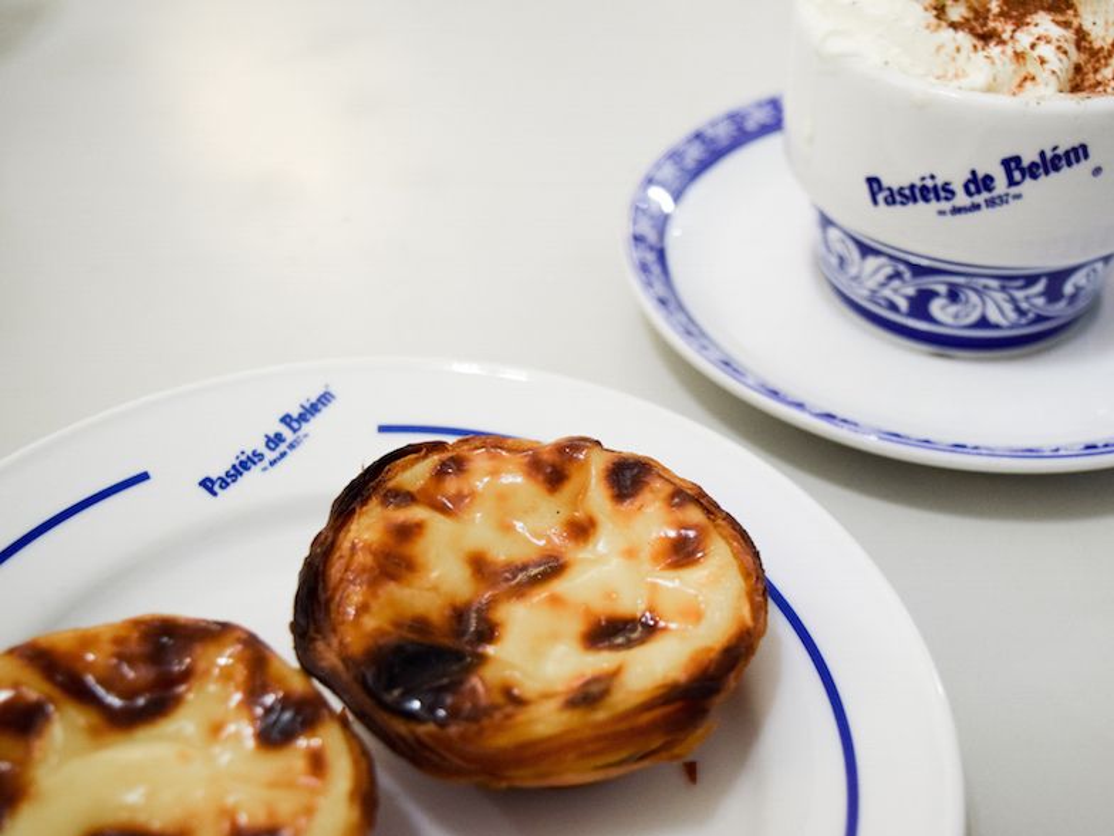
Across, is the custard tart near (527, 607) bigger than 10 cm? Answer in JSON.

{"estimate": false}

ok so the rim of cup and the custard tart near (527, 607), which one is further away from the camera in this shot
Answer in JSON.

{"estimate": "rim of cup"}

